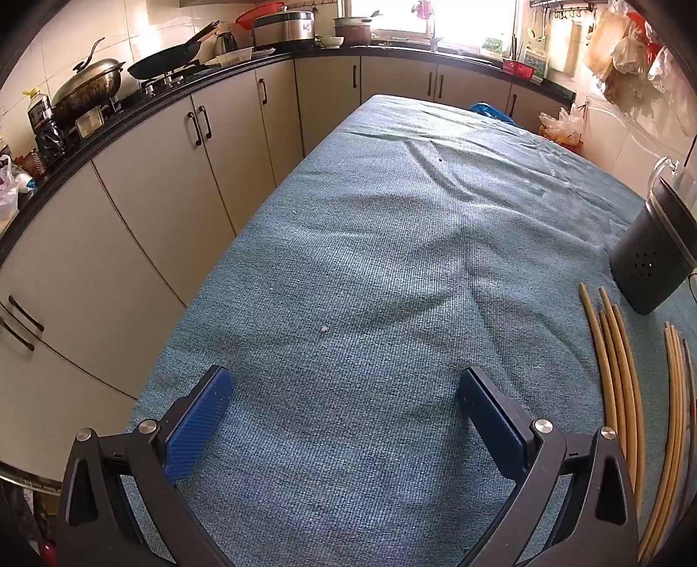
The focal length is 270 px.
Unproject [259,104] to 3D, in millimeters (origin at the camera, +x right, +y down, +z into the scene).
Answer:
(-373, -798, 901)

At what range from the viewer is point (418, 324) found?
12.5cm

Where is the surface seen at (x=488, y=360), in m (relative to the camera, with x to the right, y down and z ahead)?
(0.068, 0.033, 0.113)

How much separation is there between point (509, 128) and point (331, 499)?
0.517 meters

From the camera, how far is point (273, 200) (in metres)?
0.182

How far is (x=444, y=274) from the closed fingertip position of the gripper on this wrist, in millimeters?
72

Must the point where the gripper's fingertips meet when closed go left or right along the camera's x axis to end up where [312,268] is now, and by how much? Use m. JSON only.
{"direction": "left", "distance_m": 0.018}

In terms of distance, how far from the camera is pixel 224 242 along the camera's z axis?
3.307 feet

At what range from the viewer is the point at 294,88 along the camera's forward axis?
1.098 meters

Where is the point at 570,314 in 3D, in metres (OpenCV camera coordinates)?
(0.142, 0.015, 0.126)

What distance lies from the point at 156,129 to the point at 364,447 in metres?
0.845

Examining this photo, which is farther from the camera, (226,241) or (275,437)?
(226,241)

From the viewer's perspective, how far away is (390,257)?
0.150 m

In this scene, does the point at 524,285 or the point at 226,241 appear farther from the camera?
the point at 226,241

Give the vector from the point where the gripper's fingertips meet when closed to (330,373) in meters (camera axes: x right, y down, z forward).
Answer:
(-0.007, 0.000, -0.019)

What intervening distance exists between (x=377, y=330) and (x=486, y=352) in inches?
2.20

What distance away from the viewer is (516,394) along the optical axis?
0.102 m

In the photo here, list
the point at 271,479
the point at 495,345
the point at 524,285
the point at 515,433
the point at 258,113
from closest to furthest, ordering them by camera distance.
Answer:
the point at 515,433
the point at 271,479
the point at 495,345
the point at 524,285
the point at 258,113

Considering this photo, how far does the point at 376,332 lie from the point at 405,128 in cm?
26.9

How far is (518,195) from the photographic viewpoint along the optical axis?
200 millimetres

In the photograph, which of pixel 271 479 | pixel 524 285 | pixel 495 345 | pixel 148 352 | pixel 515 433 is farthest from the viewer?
pixel 148 352

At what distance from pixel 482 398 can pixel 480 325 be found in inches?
1.93

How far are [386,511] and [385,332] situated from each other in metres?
0.080

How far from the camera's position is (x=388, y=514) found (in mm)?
75

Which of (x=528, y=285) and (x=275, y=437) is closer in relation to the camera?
(x=275, y=437)

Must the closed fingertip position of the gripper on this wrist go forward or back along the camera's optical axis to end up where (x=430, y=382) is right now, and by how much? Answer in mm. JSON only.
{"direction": "back", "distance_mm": 22}

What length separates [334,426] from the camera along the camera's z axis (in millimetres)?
98
